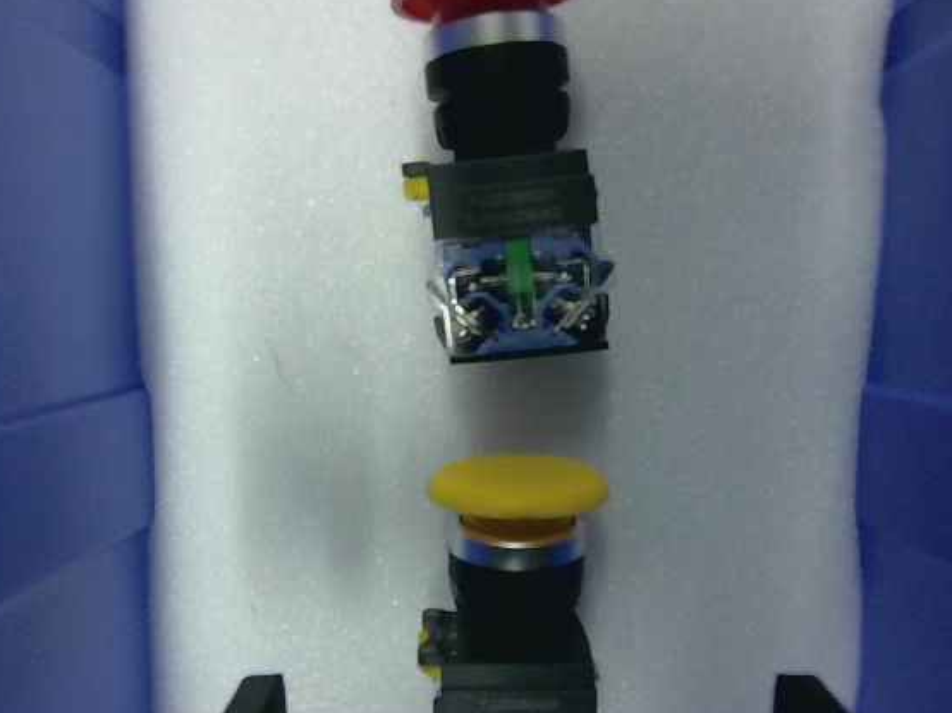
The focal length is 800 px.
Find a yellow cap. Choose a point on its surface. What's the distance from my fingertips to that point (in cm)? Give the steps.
Where the fingertips would meet: at (537, 691), depth ≈ 16.0 cm
Yellow cap: at (502, 487), depth ≈ 17.0 cm
Forward = object depth - fingertip depth = 17.0 - 16.0 = 1.0 cm
Right of the fingertips ≈ -0.7 cm
Down from the fingertips ≈ -4.0 cm
Distance = √(forward² + right² + down²) = √(1.0² + (-0.7)² + (-4.0)²) = 4.2 cm
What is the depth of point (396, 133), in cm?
18.2
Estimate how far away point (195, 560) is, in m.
0.194
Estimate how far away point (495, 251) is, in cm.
15.6
